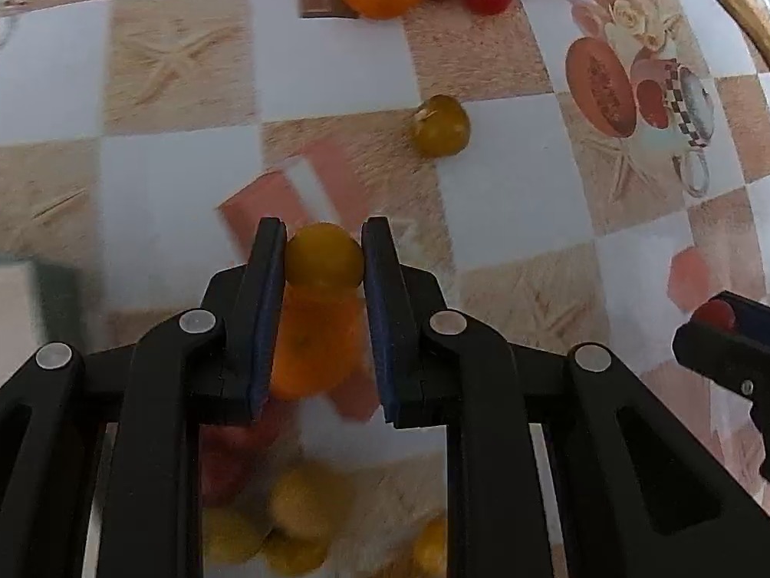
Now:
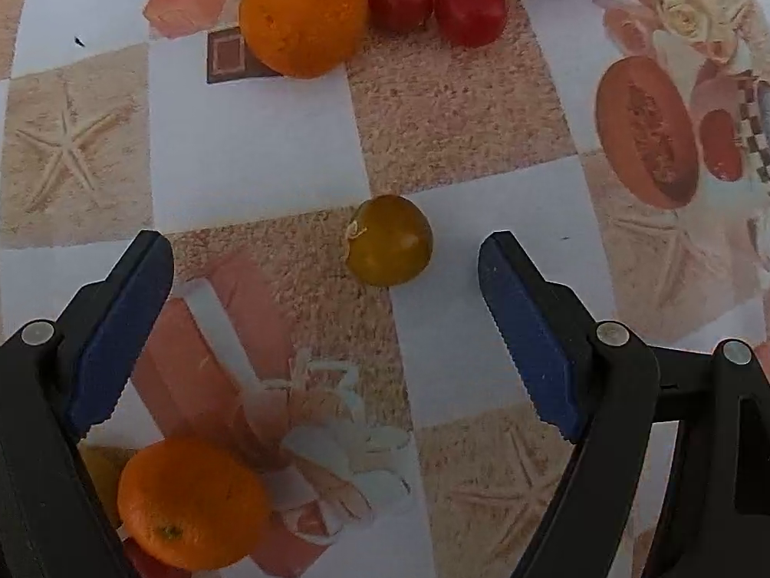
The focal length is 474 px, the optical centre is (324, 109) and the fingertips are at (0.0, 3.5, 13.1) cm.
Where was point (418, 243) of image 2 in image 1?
[463, 130]
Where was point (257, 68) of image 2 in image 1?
[341, 11]
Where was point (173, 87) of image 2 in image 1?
[274, 18]
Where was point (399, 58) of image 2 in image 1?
[437, 17]
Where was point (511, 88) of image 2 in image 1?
[510, 45]
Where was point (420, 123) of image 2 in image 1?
[452, 60]
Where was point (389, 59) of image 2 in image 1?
[430, 16]
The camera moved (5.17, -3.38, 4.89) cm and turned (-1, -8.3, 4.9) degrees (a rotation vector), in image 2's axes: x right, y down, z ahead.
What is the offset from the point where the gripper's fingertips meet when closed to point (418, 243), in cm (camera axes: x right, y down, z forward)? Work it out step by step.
Same point in image 1: (463, 130)
Lens distortion: small
With the camera's turn undone = (463, 130) rotated by (1, 8.3, -4.9) degrees = (542, 107)
Parallax in y = 107 - 243 = -136 px
Pixels from centre = 107 - 109 = -2 px
Depth = (focal length * move down - pixels from centre * move ahead) / parallax = (474 * (-3.38) - (-2) * 4.89) / (-136) = (-1602.12 - (-9.78)) / (-136) = -1592.34 / (-136) = 11.7 cm
Right of the camera = (x - centre x) * depth / focal length = (418 - 324) * 11.7 / 474 = 2.3 cm
Down from the camera = (y - centre y) * depth / focal length = (243 - 109) * 11.7 / 474 = 3.3 cm
Offset = (right, down, depth) - fingertips = (2.3, 3.3, 11.7) - (0.0, 3.5, 13.1) = (2.3, -0.2, -1.4) cm
If I closed now, would that point be between the fingertips? maybe
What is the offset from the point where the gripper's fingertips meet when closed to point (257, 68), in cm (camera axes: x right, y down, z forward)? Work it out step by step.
Same point in image 1: (341, 11)
Lens distortion: small
With the camera's turn undone = (341, 11) rotated by (1, 8.3, -4.9) degrees = (402, -3)
Parallax in x = 402 - 257 = 145 px
Pixels from centre = 402 - 324 = 78 px
Depth = (focal length * move right - pixels from centre * move ahead) / parallax = (474 * 5.17 - 78 * 4.89) / 145 = (2450.58 - 381.42) / 145 = 2069.16 / 145 = 14.3 cm
Right of the camera = (x - centre x) * depth / focal length = (257 - 324) * 14.3 / 474 = -2.0 cm
Down from the camera = (y - centre y) * depth / focal length = (68 - 109) * 14.3 / 474 = -1.2 cm
Offset = (right, down, depth) - fingertips = (-2.0, -1.2, 14.3) - (0.0, 3.5, 13.1) = (-2.0, -4.7, 1.2) cm
If I closed now, would that point be between the fingertips? no
